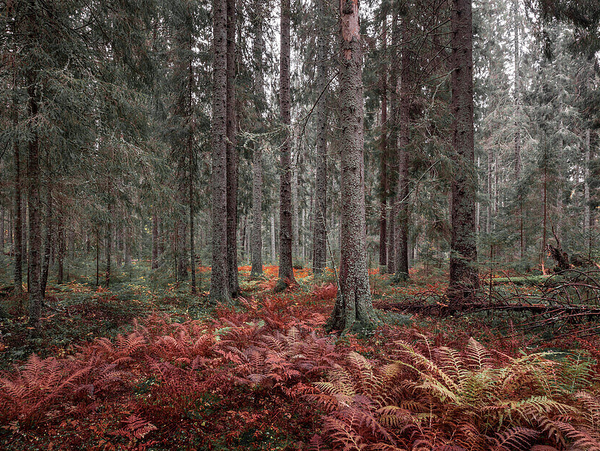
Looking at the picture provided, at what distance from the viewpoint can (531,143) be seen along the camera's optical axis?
2102cm

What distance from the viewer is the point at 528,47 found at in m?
24.2

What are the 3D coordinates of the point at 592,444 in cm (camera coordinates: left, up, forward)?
(-197, -147, 209)

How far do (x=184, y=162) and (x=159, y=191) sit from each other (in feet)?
9.76

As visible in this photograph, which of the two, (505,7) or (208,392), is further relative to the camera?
(505,7)

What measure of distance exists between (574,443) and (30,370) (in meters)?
5.95

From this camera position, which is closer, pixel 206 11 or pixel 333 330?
pixel 333 330

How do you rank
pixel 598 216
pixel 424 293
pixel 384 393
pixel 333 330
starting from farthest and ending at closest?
pixel 598 216, pixel 424 293, pixel 333 330, pixel 384 393

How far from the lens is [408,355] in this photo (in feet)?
12.7

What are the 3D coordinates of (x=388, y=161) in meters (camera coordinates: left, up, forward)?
(-3.93, 2.83, 13.72)

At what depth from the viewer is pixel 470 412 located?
8.56ft

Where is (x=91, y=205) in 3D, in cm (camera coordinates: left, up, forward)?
(622, 61, 922)

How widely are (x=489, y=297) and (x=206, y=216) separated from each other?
18.5 metres

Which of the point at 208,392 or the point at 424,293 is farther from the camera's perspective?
the point at 424,293

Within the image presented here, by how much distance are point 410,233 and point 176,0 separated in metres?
11.5

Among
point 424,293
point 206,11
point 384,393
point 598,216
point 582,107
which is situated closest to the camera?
point 384,393

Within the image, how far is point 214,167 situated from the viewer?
9.01 m

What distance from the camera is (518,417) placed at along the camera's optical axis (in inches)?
105

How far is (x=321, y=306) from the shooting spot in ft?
26.3

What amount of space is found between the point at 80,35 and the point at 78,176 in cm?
408

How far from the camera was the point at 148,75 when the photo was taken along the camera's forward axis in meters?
8.92

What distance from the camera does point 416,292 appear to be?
9.10 m

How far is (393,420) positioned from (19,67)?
25.6 feet
